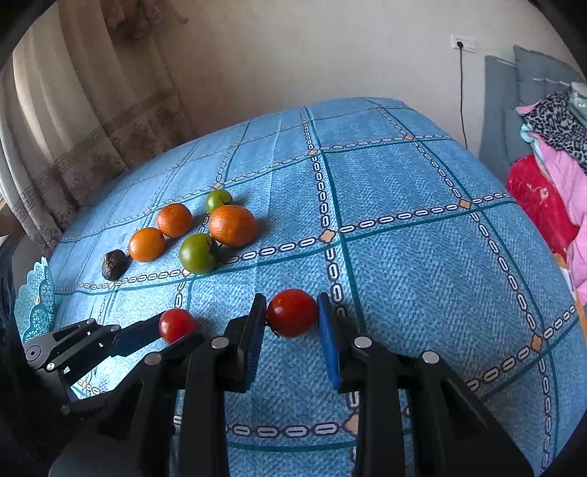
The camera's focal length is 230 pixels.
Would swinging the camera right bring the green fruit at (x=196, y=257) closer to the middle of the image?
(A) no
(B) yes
(A)
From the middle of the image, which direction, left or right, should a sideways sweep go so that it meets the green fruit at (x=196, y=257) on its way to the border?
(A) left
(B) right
(A)
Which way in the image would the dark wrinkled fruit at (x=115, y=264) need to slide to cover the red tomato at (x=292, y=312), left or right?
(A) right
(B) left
(A)
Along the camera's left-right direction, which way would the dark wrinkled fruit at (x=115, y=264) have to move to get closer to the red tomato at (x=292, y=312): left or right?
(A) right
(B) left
(A)
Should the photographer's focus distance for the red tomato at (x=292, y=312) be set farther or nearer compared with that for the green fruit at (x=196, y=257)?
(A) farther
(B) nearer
(B)
